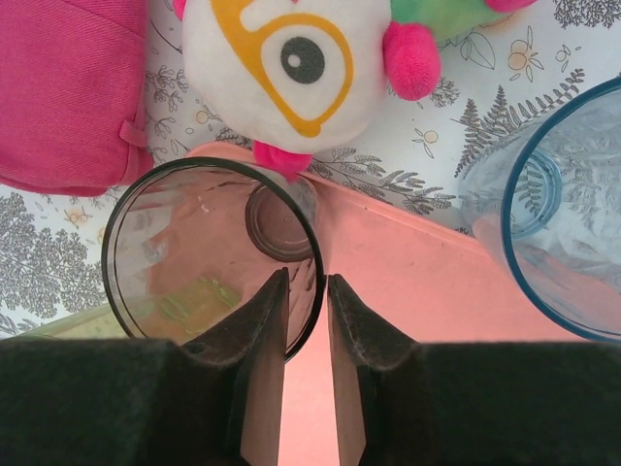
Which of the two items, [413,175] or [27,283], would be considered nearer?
[413,175]

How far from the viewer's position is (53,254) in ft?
1.033

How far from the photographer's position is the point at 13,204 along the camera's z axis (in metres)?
0.315

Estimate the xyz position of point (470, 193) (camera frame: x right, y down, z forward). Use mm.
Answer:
(98, -23, 235)

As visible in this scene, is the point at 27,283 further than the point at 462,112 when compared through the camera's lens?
Yes

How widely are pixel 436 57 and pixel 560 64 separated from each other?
95 millimetres

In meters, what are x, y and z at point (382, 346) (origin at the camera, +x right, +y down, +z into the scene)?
(0.014, 0.023, 0.078)

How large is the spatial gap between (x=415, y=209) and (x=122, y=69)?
20.7 cm

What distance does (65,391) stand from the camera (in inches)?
1.24

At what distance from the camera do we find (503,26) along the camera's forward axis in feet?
0.761

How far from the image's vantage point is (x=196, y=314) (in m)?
0.176

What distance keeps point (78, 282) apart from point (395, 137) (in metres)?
0.278

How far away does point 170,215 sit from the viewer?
178 millimetres

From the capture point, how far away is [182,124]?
27.8cm

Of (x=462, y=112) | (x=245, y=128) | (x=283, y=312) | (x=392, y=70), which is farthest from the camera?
(x=462, y=112)

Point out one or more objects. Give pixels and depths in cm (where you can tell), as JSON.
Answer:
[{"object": "tray", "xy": [408, 291], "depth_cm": 26.3}, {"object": "bluish glass", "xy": [572, 214]}, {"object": "plush toy", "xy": [291, 58], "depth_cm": 18.4}, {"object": "rolled towel", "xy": [68, 87], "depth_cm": 22.3}, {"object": "dark glass", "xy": [279, 225]}]

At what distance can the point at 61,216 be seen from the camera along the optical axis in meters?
0.308

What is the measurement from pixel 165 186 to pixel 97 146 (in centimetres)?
10.6
